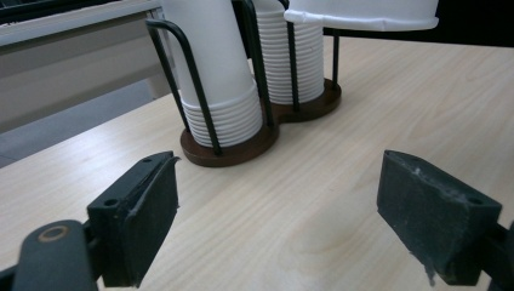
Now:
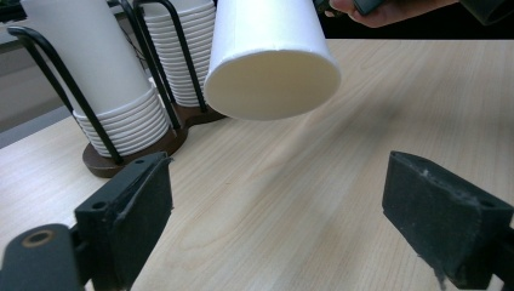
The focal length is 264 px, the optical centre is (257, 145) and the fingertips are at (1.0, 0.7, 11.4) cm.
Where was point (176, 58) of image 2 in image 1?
[278, 55]
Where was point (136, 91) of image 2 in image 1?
[242, 88]
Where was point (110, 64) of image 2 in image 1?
[227, 60]
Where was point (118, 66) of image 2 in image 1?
[232, 61]
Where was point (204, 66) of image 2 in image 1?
[304, 64]
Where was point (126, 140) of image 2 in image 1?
[228, 132]
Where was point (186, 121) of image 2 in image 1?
[278, 119]
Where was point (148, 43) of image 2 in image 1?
[255, 39]
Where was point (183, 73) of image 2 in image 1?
[281, 70]
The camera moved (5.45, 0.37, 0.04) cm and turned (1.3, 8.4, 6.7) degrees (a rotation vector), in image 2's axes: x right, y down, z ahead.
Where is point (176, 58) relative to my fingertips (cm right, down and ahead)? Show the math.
In image 1: (278, 55)
Lens distortion: small
Without the rotation = (278, 55) rotated by (-1.3, -8.4, -6.7) degrees = (229, 62)
Parallax in x = 229 - 176 = 53 px
Pixels from centre = 229 - 257 = -28 px
Depth = (focal length * move right - pixels from centre * move ahead) / parallax = (264 * 5.45 - (-28) * 0.04) / 53 = (1438.8 - (-1.12)) / 53 = 1439.92 / 53 = 27.2 cm
Right of the camera = (x - centre x) * depth / focal length = (176 - 257) * 27.2 / 264 = -8.3 cm
Down from the camera = (y - centre y) * depth / focal length = (58 - 145) * 27.2 / 264 = -9.0 cm
From the fingertips = (right, down, depth) - fingertips = (-8.3, -9.0, 27.2) - (1.0, 0.7, 11.4) = (-9.3, -9.7, 15.8) cm
If I closed now, would that point be between the fingertips? no
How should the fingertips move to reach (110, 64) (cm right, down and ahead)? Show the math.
In image 1: (227, 60)
Lens distortion: small
Without the rotation = (227, 60) rotated by (-1.3, -8.4, -6.7) degrees = (178, 71)
Parallax in x = 178 - 110 = 68 px
Pixels from centre = 178 - 257 = -79 px
Depth = (focal length * move right - pixels from centre * move ahead) / parallax = (264 * 5.45 - (-79) * 0.04) / 68 = (1438.8 - (-3.16)) / 68 = 1441.96 / 68 = 21.2 cm
Right of the camera = (x - centre x) * depth / focal length = (110 - 257) * 21.2 / 264 = -11.8 cm
Down from the camera = (y - centre y) * depth / focal length = (64 - 145) * 21.2 / 264 = -6.5 cm
From the fingertips = (right, down, depth) - fingertips = (-11.8, -6.5, 21.2) - (1.0, 0.7, 11.4) = (-12.8, -7.2, 9.8) cm
If I closed now, would that point be between the fingertips? no
